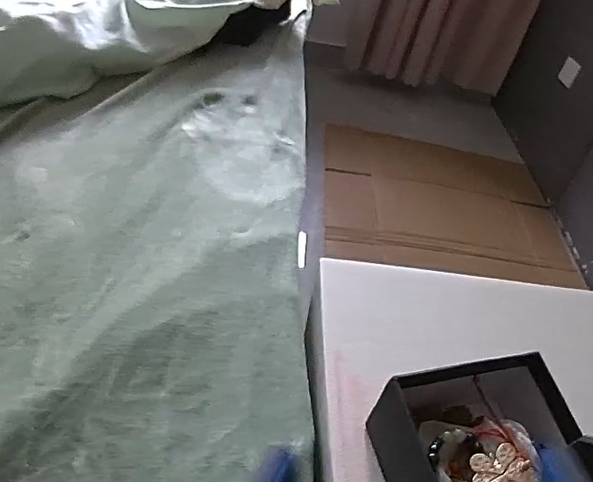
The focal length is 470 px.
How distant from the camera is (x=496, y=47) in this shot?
4.959 ft

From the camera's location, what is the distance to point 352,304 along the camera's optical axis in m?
0.333

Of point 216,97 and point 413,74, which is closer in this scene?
point 216,97

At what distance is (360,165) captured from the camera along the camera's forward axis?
49.71 inches

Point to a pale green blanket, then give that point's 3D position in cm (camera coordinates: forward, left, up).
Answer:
[66, 295], at (30.7, 16.5, -3.0)

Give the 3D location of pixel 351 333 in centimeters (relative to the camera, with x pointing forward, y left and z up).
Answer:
(31.4, -3.7, -6.3)

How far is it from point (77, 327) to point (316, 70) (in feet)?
5.102

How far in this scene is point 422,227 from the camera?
1104 millimetres

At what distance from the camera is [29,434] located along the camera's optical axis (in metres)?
0.232

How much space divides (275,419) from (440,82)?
5.824 feet

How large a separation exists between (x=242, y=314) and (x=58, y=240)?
0.166 m

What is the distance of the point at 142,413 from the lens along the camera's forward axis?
0.255 m

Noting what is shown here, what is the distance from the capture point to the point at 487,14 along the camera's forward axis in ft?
4.636

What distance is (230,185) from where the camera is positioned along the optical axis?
16.65 inches

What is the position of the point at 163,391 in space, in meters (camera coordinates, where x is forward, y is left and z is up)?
(0.267, 0.083, -0.085)

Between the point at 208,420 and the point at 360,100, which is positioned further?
the point at 360,100

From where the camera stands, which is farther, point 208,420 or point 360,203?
point 360,203

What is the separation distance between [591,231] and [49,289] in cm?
118.5
